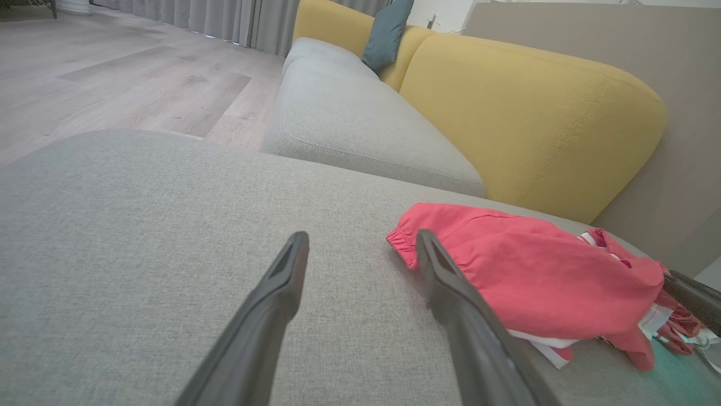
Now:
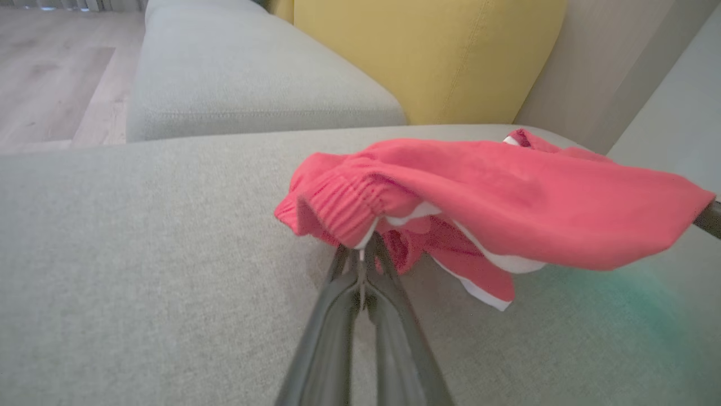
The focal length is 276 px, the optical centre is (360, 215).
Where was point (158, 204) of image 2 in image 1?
[306, 204]
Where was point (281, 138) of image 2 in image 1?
[388, 182]
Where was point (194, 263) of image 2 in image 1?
[330, 249]
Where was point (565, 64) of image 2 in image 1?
[654, 183]
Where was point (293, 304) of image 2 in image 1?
[395, 301]
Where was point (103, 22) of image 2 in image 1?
[247, 56]
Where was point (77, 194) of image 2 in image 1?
[254, 181]
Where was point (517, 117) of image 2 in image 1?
[596, 220]
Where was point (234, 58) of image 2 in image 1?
[356, 112]
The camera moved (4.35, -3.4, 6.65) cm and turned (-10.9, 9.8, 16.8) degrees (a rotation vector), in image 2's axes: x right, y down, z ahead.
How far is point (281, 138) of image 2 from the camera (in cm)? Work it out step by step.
Same point in image 1: (388, 182)
Lens distortion: small
Without the rotation = (388, 182) rotated by (10.9, -9.8, -16.8) degrees = (322, 127)
Parallax in x = 322 − 281 = 41 px
Pixels from centre = 322 − 360 = -38 px
Depth = (focal length × move right − pixels from centre × move ahead) ÷ parallax = (276 × 4.35 − (-38) × 6.65) ÷ 41 = (1200.6 − (-252.7)) ÷ 41 = 1453.3 ÷ 41 = 35.4 cm
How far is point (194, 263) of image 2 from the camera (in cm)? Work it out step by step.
Same point in image 1: (330, 249)
Lens distortion: small
Without the rotation = (330, 249) rotated by (10.9, -9.8, -16.8) degrees = (286, 212)
Parallax in x = 286 − 194 = 92 px
Pixels from centre = 286 − 360 = -74 px
Depth = (focal length × move right − pixels from centre × move ahead) ÷ parallax = (276 × 4.35 − (-74) × 6.65) ÷ 92 = (1200.6 − (-492.1)) ÷ 92 = 1692.7 ÷ 92 = 18.4 cm
